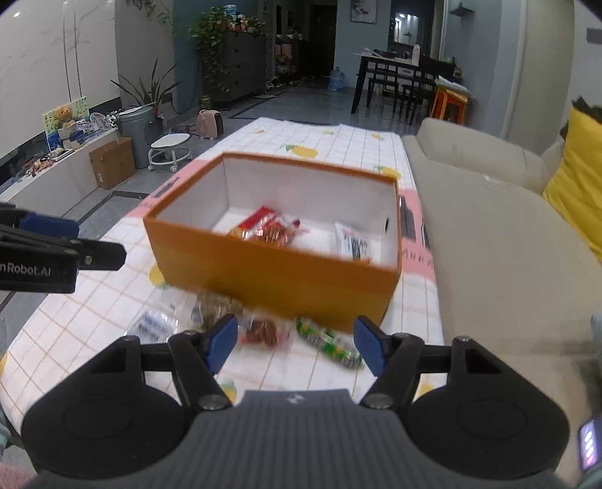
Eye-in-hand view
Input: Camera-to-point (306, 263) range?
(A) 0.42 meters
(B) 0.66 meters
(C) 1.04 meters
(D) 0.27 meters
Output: D
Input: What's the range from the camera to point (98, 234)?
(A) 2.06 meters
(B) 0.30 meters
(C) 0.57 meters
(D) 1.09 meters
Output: D
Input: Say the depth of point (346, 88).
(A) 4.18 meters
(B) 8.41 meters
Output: A
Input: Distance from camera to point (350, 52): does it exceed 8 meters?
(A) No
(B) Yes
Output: A
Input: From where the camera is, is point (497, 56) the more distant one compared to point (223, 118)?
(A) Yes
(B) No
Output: B
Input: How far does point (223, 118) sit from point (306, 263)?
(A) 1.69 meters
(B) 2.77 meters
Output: B
